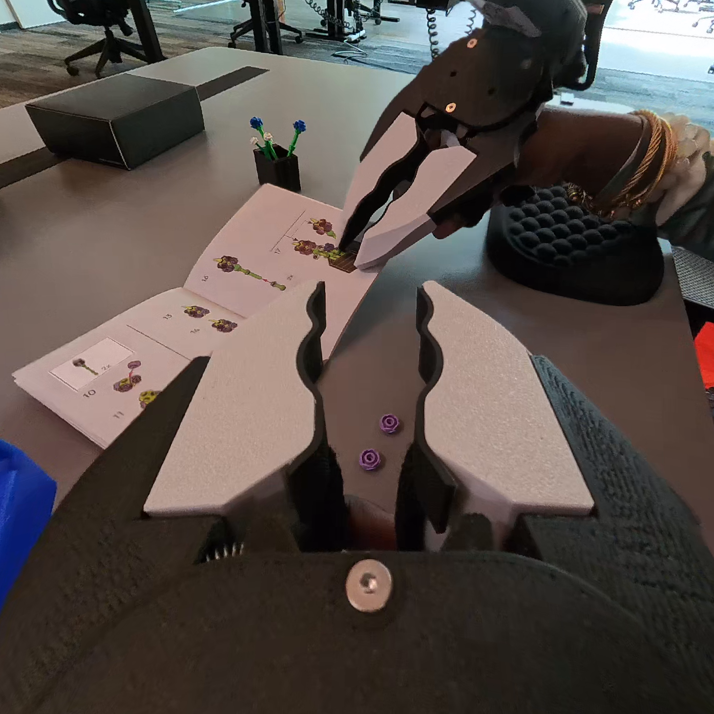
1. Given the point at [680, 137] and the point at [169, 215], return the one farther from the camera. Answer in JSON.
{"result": "point at [169, 215]"}
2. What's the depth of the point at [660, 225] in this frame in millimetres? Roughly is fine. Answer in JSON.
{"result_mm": 249}
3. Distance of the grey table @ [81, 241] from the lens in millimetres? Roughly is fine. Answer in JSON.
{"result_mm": 303}
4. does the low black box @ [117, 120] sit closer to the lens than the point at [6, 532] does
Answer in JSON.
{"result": false}
